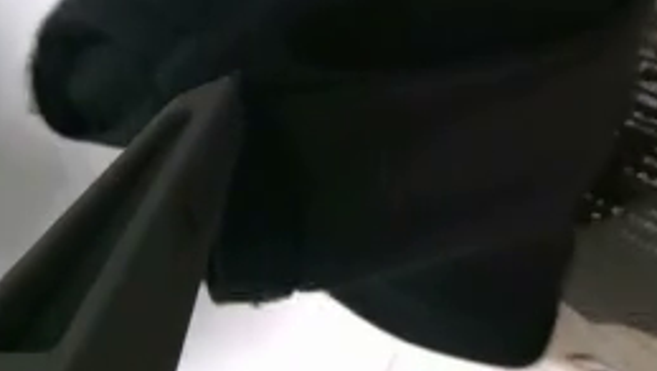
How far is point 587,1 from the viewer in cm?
17.8

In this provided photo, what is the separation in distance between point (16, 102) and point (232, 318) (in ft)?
0.759

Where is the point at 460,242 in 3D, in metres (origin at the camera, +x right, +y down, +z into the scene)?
(0.032, 0.014, 0.199)

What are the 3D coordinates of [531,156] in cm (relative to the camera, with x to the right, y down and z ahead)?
(4.9, -0.7, 19.3)

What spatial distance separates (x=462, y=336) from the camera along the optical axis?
217 mm

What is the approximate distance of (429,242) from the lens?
19.6cm

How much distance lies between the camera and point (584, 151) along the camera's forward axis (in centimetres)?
19.6

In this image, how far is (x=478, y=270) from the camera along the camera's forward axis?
20.9 centimetres

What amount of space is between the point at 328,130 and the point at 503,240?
5.6 cm

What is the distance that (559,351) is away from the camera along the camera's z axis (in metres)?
0.235

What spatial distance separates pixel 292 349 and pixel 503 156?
54.0cm

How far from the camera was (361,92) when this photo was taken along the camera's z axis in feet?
0.581

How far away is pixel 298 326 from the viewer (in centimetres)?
70.3

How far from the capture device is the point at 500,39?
178 millimetres

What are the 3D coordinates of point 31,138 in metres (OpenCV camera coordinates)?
(-0.194, -0.033, 0.592)
